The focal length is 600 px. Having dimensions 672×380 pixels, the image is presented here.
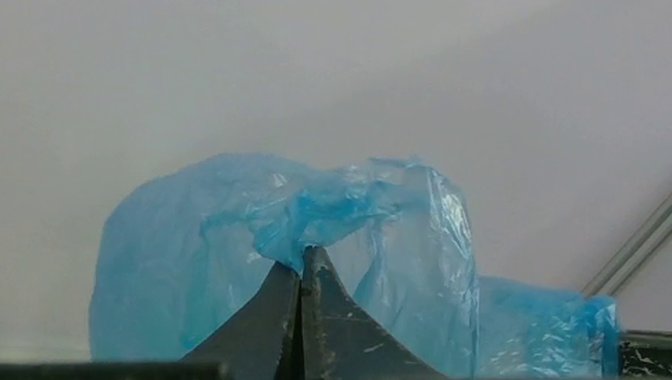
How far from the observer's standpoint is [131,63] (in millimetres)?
525

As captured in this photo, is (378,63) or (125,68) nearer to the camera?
(125,68)

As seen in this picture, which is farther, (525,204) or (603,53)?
(525,204)

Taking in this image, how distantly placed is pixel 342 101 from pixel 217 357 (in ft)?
1.810

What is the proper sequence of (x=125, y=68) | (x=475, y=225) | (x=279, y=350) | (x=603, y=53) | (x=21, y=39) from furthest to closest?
(x=475, y=225), (x=603, y=53), (x=125, y=68), (x=21, y=39), (x=279, y=350)

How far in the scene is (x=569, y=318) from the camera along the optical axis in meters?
0.265

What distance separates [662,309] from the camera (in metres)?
0.880

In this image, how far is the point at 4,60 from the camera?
1.600 ft

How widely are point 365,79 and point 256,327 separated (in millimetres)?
539

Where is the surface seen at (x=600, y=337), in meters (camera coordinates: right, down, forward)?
(0.111, 0.062, 0.258)

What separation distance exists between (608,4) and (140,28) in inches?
18.96

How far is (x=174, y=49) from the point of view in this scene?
528mm

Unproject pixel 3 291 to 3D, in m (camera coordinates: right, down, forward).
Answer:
(-0.367, 0.113, 0.641)

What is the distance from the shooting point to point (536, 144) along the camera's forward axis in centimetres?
74.5

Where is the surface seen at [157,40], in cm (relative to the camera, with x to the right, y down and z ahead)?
(-15.7, -13.1, 51.9)

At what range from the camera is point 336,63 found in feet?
1.934

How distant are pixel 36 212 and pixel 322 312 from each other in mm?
575

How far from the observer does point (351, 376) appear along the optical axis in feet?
0.242

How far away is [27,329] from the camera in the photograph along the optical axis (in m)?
0.688

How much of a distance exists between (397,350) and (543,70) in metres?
0.649

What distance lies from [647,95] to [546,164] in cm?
14.4

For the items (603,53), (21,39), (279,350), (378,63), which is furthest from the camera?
(603,53)

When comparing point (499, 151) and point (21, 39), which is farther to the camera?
point (499, 151)
